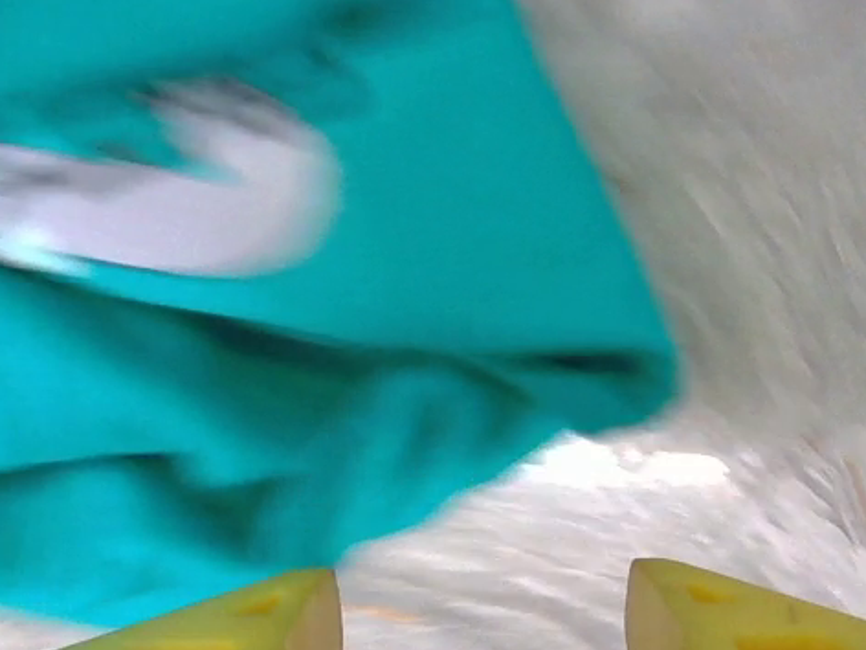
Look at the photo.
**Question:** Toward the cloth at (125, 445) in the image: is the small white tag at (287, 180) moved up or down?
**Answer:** down

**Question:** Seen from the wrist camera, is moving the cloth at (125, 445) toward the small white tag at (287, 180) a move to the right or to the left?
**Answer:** right

